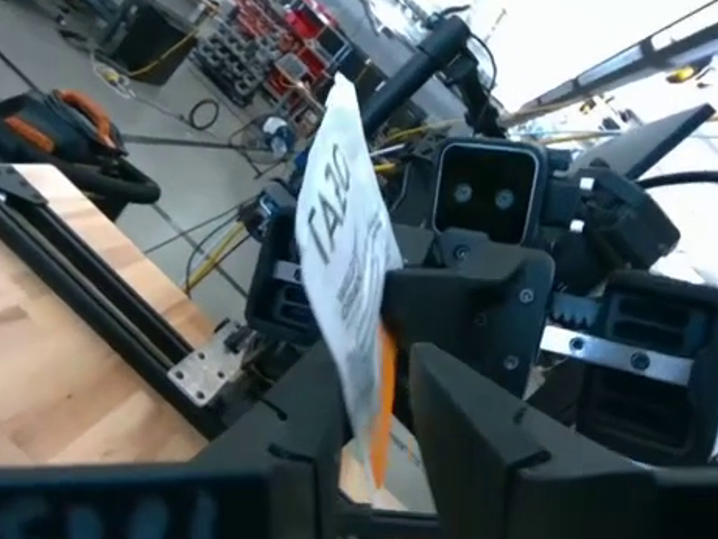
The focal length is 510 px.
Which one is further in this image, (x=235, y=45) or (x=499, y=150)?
(x=235, y=45)

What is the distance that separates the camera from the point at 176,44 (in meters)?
4.165

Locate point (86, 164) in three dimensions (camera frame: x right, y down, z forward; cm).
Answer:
(-79.6, -30.7, 143.4)

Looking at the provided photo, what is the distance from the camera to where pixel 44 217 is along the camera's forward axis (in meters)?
0.542

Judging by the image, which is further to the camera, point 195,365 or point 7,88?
point 7,88

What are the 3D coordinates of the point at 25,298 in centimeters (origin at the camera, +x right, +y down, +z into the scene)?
(-31.8, 2.7, 46.3)

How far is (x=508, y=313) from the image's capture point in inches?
7.20

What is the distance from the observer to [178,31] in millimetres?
4109

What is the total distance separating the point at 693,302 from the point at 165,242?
2.695 metres

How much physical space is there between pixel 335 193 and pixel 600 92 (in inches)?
167.36

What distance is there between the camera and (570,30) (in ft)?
12.546

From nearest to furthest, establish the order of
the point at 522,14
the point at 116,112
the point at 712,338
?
1. the point at 712,338
2. the point at 116,112
3. the point at 522,14

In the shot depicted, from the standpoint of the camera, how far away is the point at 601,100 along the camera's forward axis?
159.52 inches

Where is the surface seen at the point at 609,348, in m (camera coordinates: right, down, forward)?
(0.089, 0.028, 0.183)

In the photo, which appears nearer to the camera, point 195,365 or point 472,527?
point 472,527

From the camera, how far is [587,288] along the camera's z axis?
265 mm

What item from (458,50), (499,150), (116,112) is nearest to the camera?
(499,150)

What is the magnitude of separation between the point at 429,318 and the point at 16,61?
3510 millimetres

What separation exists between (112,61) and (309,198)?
15.052 feet

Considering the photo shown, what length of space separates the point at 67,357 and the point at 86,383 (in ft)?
0.101

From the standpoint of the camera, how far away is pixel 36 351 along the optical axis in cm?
43.0

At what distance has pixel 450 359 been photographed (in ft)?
0.318

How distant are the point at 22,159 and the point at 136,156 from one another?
1.863 meters
